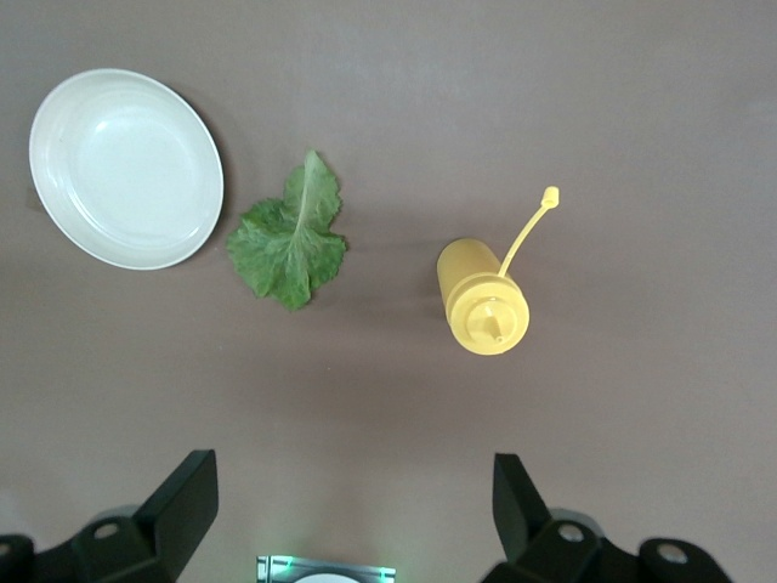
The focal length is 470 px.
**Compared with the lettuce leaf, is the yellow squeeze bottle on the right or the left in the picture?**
right

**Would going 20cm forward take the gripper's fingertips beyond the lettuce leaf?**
No

